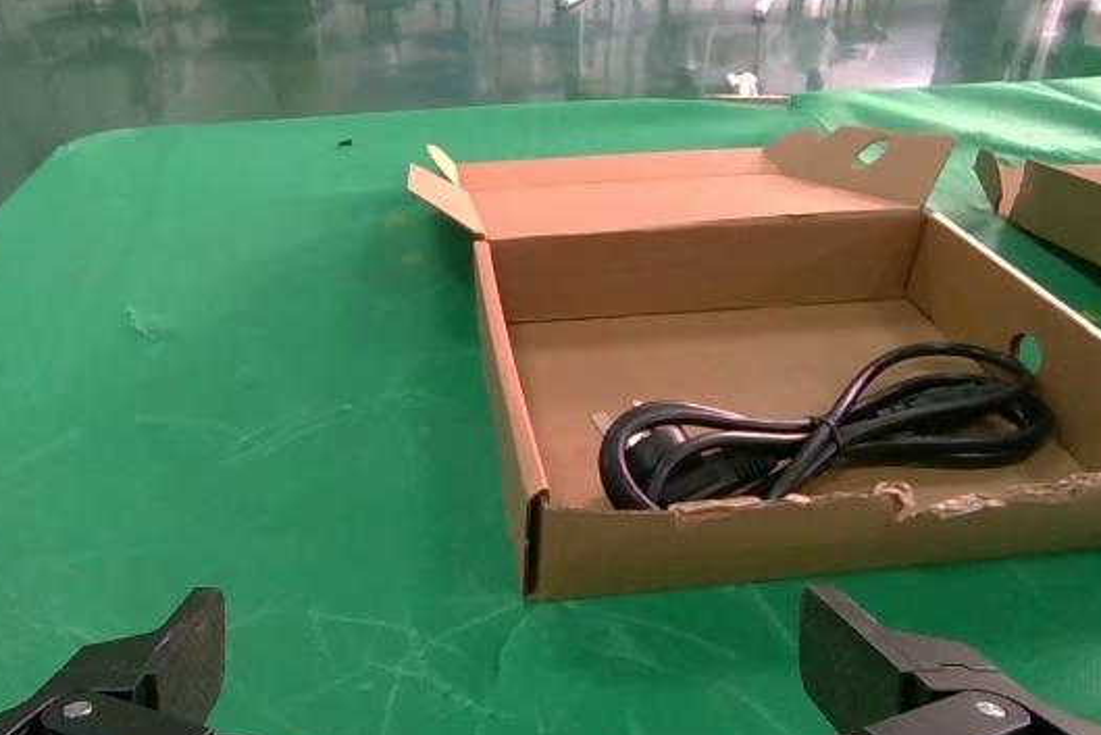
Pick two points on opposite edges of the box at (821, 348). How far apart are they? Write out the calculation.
Actual size ≈ 25.1 cm
Edges: (488, 375), (1088, 327)
Apparent size = √((1088 − 488)² + (375 − 327)²) = 602 px
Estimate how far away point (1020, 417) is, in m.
0.355
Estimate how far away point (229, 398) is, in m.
0.403
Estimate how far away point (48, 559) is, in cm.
31.0
